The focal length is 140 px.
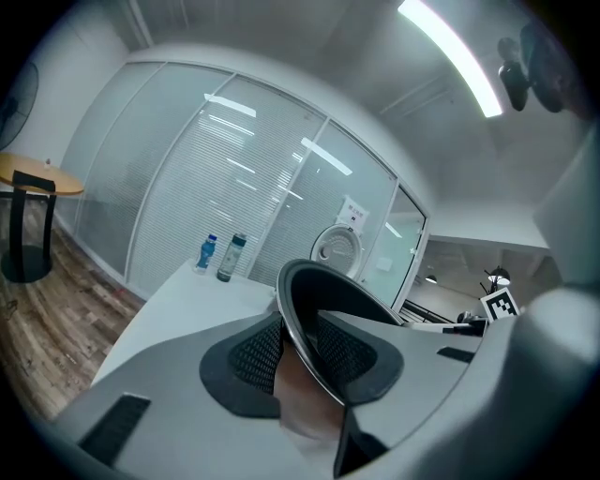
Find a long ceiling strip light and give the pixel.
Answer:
(448, 52)

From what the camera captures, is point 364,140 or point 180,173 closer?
point 180,173

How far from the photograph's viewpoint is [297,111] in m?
1.098

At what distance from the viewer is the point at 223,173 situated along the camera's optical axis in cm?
99.9

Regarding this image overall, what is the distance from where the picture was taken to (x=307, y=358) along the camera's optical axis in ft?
0.276

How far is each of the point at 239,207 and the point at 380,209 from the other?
146.2 centimetres

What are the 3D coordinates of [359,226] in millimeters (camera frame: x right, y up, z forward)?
(624, 165, 1398)

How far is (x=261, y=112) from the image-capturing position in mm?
1007

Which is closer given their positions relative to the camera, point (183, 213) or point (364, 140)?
point (183, 213)

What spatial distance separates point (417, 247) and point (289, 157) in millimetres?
2158

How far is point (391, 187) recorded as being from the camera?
4.917ft

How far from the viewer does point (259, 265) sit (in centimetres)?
116.5

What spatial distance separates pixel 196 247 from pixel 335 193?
131.1cm

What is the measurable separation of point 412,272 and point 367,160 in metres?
1.684

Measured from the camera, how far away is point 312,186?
1222 mm

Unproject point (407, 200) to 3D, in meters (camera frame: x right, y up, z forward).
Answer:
(1.540, 0.603, 1.694)

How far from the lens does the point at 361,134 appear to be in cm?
130.4

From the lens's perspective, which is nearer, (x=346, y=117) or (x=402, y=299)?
(x=346, y=117)
